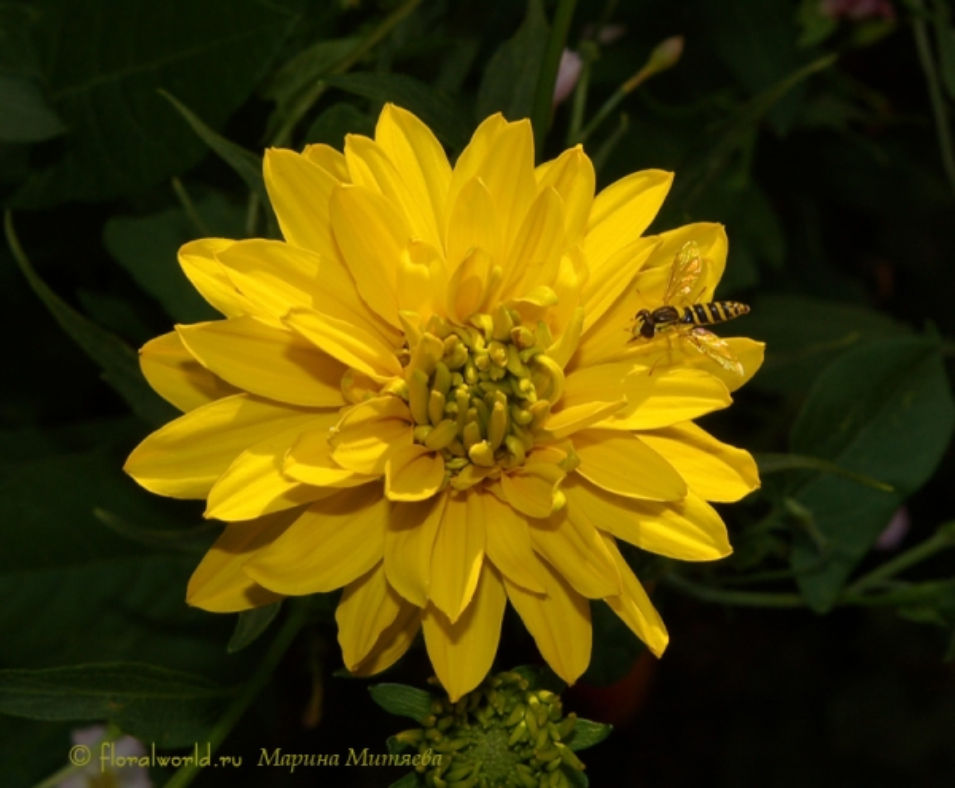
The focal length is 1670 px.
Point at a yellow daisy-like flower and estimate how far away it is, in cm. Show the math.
Location: (446, 401)
Opposite edges: (145, 363), (747, 454)
Size in the image = √((747 − 145)² + (454 − 363)²) = 609 px
True size ≈ 6.0 cm
Distance = focal length × true size ÷ size in the image = 1670 × 6.0 ÷ 609 = 16.5 cm
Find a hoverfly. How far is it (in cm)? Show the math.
Location: (691, 312)
Opposite edges: (670, 266), (739, 374)
Size in the image = √((739 − 670)² + (374 − 266)²) = 128 px
True size ≈ 1.3 cm
Distance = focal length × true size ÷ size in the image = 1670 × 1.3 ÷ 128 = 17.0 cm
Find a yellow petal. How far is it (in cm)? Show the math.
Location: (207, 443)
Opposite edges: (134, 478), (312, 411)
Size in the image = √((312 − 134)² + (478 − 411)²) = 190 px
True size ≈ 1.9 cm
Distance = focal length × true size ÷ size in the image = 1670 × 1.9 ÷ 190 = 16.7 cm
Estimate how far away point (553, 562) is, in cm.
16.4
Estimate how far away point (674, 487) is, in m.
0.16
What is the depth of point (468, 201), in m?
0.16
